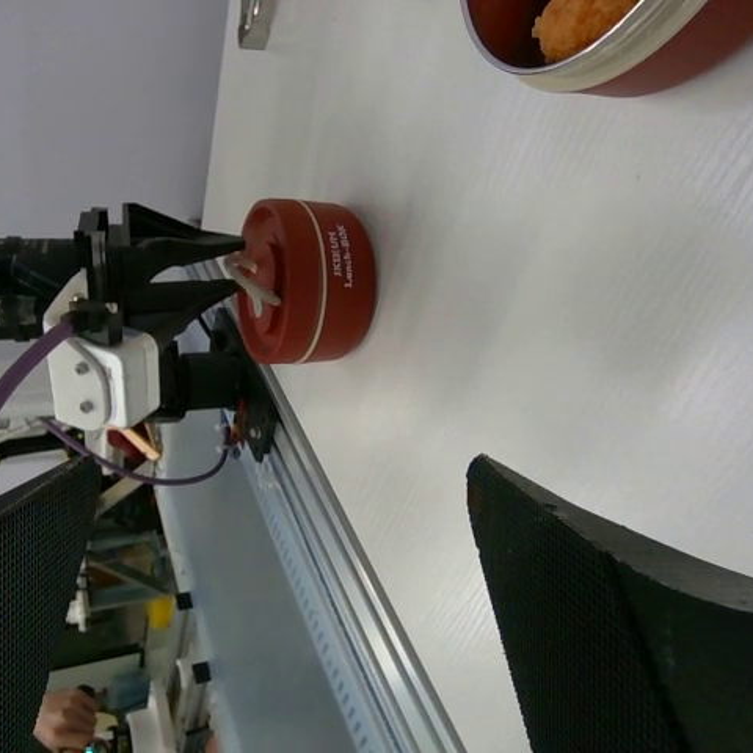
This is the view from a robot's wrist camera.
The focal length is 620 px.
**If I wanted my jaws lined up with the red disc at (x=309, y=247), how far would I slide sideways (cm)?**
1.5 cm to the right.

**How far in front of the tool tip does the red disc at (x=309, y=247) sit along the gripper's axis, ignoring sideways offset?
A. 43.0 cm B. 24.0 cm**
B

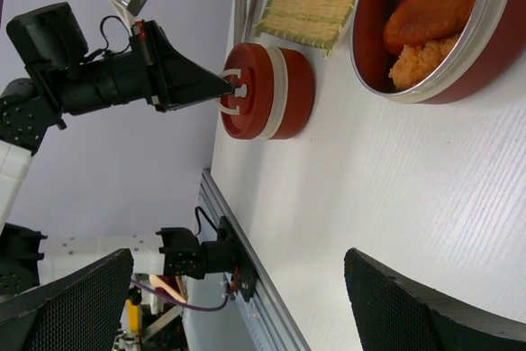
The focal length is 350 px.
**If I wanted my jaws lined up with the red disc at (x=249, y=58), how far would I slide sideways (cm)?**
1.1 cm to the right.

**How far in front of the tool tip does the red disc at (x=249, y=58) sit along the gripper's axis, ignoring sideways offset?
A. 18.4 cm B. 53.7 cm C. 91.6 cm D. 31.4 cm**
D

